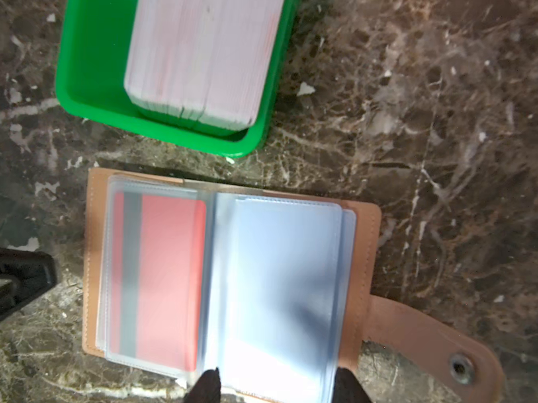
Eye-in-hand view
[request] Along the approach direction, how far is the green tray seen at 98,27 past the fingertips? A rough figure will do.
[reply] 3 in.
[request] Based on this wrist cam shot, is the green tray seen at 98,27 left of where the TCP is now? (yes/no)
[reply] Yes.
